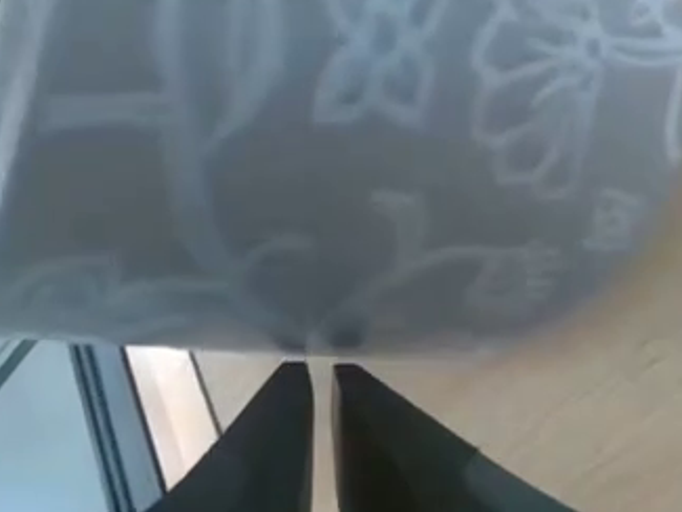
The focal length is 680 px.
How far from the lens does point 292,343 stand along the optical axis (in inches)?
4.54

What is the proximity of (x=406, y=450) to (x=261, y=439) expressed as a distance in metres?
0.016

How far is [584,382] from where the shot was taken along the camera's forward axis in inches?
5.16

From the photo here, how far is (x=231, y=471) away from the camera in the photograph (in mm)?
64

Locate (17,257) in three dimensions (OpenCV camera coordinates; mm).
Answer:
(-44, 0, 88)

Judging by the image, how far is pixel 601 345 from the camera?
0.429 feet

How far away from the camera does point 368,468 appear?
0.266 ft

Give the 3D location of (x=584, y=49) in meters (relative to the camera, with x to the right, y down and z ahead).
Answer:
(0.035, -0.030, 0.105)

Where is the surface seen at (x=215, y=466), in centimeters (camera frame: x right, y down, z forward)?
(-1.2, 2.1, 6.5)

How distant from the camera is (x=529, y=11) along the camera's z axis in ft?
0.318

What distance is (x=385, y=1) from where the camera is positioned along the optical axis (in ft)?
0.282

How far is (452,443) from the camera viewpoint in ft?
0.241

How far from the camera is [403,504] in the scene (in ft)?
0.235
